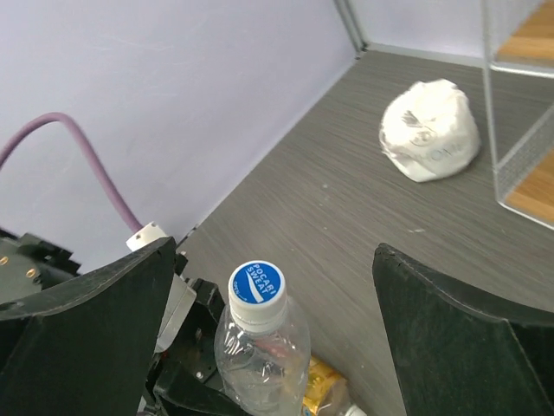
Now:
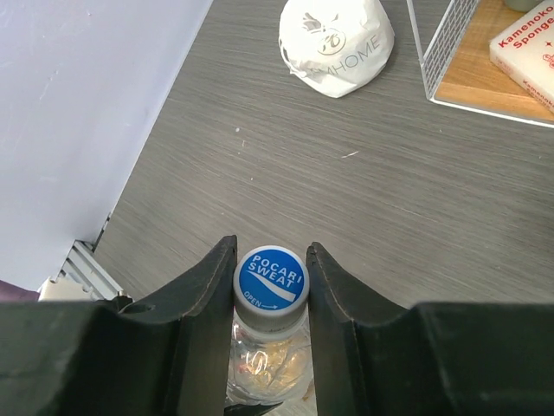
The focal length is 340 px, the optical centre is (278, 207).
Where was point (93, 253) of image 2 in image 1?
hidden
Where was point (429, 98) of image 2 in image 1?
[498, 201]
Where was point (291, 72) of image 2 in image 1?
[383, 152]
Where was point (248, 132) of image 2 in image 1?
[333, 190]
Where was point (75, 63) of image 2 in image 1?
[217, 104]
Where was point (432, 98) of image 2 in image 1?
[501, 202]
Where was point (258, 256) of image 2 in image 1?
moved
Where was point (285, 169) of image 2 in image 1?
[356, 228]
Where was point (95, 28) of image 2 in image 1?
[241, 83]
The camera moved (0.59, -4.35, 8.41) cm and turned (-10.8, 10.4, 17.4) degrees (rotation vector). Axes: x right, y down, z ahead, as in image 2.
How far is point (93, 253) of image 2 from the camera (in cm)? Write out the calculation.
Same point in image 1: hidden, so can't triangulate
Depth by eye ≈ 70.1 cm
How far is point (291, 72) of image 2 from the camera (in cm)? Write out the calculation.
Same point in image 1: (383, 152)
Lens distortion: small
Corrected for the turn = (383, 152) rotated by (10.8, -10.4, -17.4) degrees = (292, 66)
Parallax in y = 66 - 72 = -6 px, too small to triangulate
Depth by eye ≈ 51.9 cm
